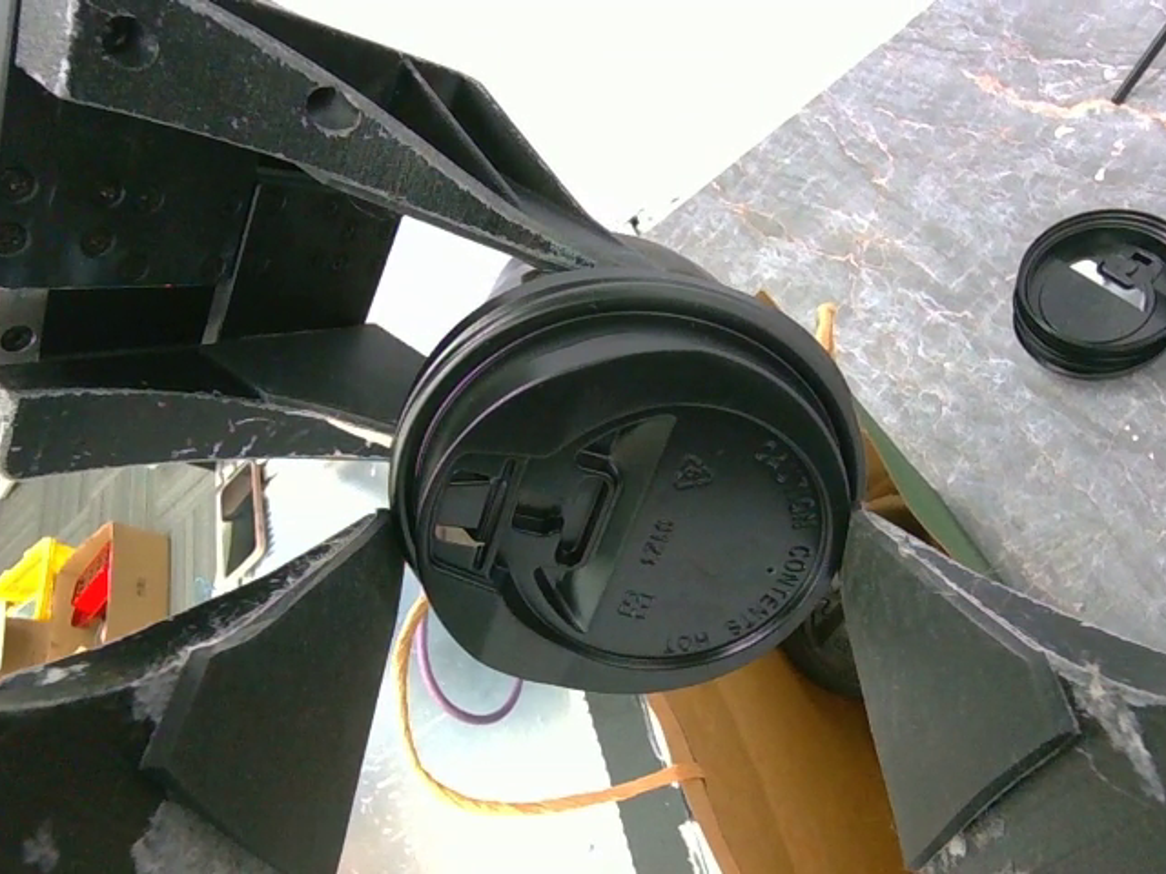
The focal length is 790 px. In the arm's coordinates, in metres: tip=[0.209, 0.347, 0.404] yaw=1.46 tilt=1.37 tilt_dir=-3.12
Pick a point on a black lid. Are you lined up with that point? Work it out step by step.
Black lid: at (1112, 272)
Spot straight below the gripper: (619, 528)
Offset right in the image ≈ 0.113 m
Offset up in the image ≈ 0.234 m
Image right, in the arm's axes = (cos(yaw), sin(yaw)) = (cos(1.46), sin(1.46)) = (0.111, 0.994)
Image up, in the arm's axes = (-sin(yaw), cos(yaw)) = (-0.994, 0.111)
Move = offset right * image right + offset up * image up = 0.113 * (0.111, 0.994) + 0.234 * (-0.994, 0.111) = (-0.220, 0.138) m
Target = tip + move = (0.209, 0.347) + (-0.220, 0.138) = (-0.011, 0.485) m
Distance to move = sqrt((-0.220)^2 + 0.138^2) = 0.260 m
Lined up (within 0.02 m)? 0.260 >= 0.02, so no
